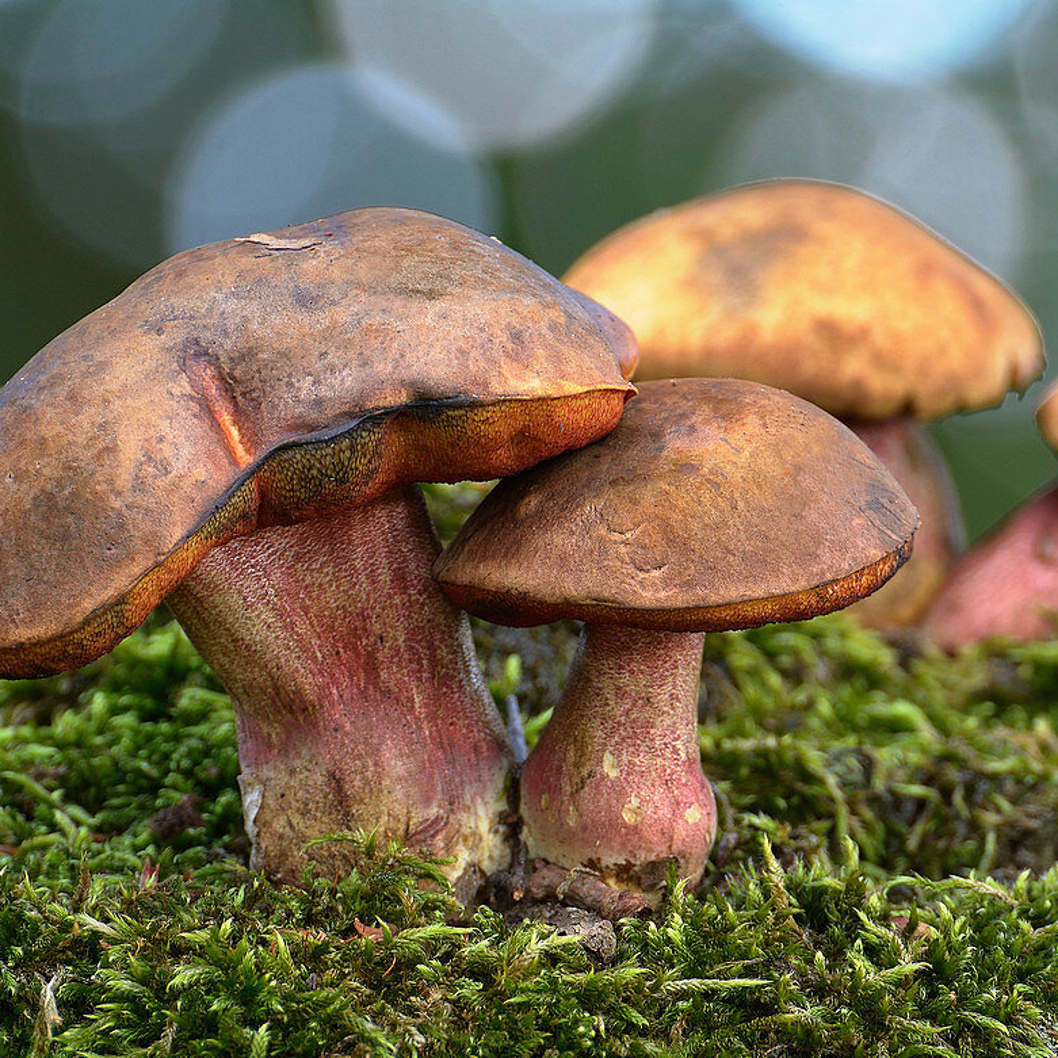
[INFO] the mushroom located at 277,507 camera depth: 17.0 centimetres.
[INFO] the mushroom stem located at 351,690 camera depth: 20.3 centimetres.
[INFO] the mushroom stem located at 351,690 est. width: 4.1 centimetres.
